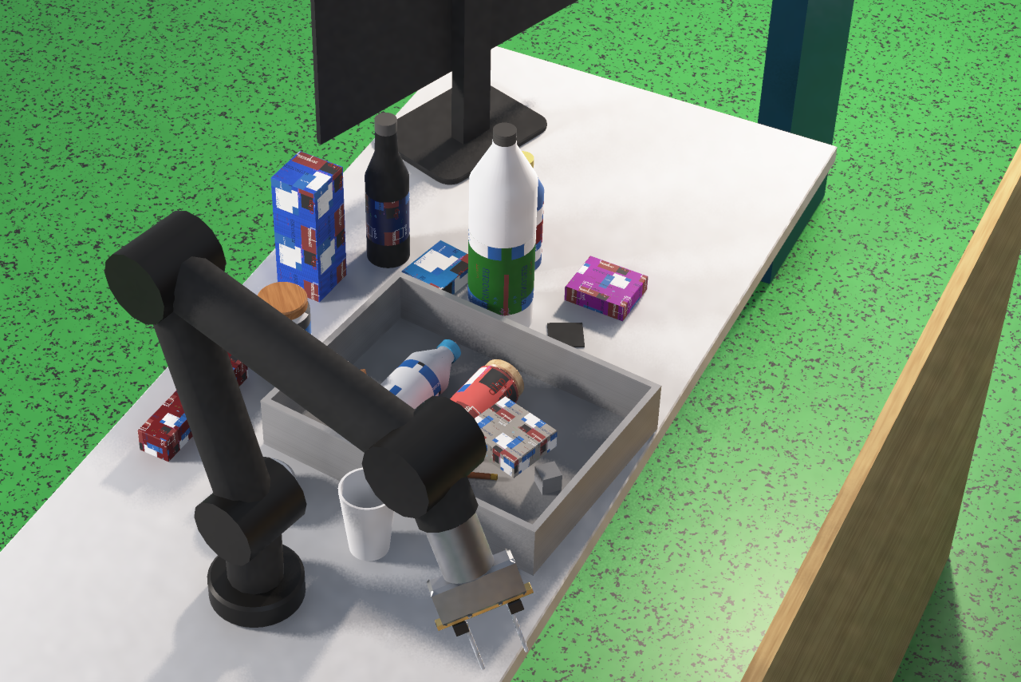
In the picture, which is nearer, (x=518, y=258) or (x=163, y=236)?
(x=163, y=236)

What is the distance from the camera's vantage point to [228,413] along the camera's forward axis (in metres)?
2.336

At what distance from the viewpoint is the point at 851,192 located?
14.321 ft

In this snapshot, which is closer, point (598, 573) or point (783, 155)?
point (783, 155)

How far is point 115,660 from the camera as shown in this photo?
2449mm

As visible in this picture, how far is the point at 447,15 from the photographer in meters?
3.038

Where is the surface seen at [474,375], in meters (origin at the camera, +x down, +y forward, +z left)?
(0.044, 2.728, 0.046)

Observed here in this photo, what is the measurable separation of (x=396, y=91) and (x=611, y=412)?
0.595 m

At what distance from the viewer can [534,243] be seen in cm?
280.3

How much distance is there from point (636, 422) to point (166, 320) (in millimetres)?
668

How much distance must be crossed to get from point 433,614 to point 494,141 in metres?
0.603

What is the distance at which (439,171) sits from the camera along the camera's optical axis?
3.122 metres

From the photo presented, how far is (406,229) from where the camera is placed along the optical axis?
9.669 feet

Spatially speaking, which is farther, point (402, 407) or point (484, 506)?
point (484, 506)

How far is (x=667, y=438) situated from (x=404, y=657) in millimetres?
1435

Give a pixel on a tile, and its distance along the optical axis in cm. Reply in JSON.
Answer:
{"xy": [567, 333], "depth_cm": 287.8}

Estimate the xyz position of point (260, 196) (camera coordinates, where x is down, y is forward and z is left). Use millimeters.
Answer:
(-288, 4312, 501)

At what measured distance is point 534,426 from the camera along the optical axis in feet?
8.665

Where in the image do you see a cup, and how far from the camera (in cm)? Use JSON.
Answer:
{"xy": [364, 517], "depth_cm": 250.7}
